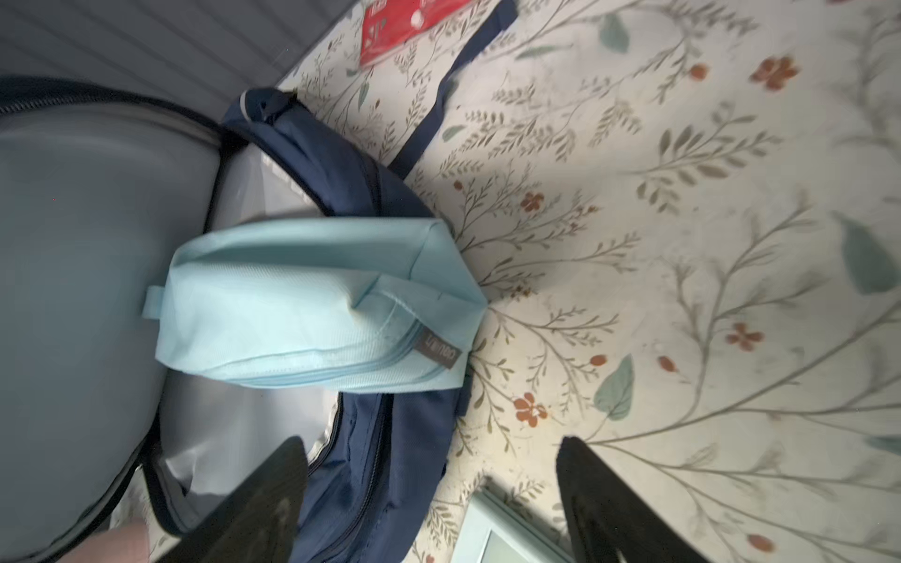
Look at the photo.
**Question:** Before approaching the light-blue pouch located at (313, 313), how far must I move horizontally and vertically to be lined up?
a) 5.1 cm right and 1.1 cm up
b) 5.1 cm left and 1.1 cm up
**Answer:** b) 5.1 cm left and 1.1 cm up

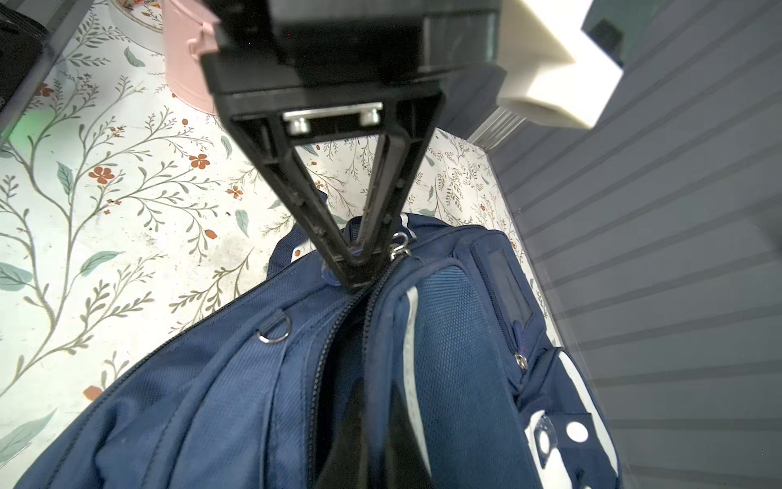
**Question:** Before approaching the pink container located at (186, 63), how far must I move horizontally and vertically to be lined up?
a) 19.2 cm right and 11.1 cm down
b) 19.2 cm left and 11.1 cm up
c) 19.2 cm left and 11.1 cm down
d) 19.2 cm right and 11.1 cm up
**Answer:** b) 19.2 cm left and 11.1 cm up

